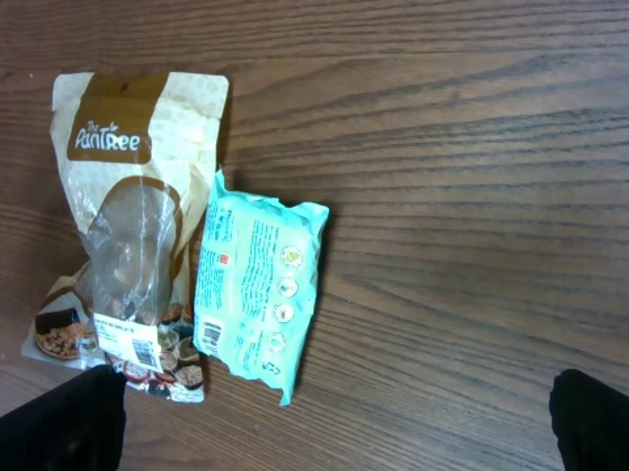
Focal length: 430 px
> Camera-to-surface at column 219, row 378 range?
A. 4 in
B. 2 in
C. 7 in
D. 12 in
D. 12 in
> Camera-to-surface at column 497, row 331 range?
A. 8 in
B. 13 in
C. 21 in
D. 33 in
A. 8 in
> Camera-to-surface at column 197, row 441 range?
A. 26 in
B. 13 in
B. 13 in
> Camera-to-surface at column 199, row 410 range?
A. 13 in
B. 22 in
A. 13 in
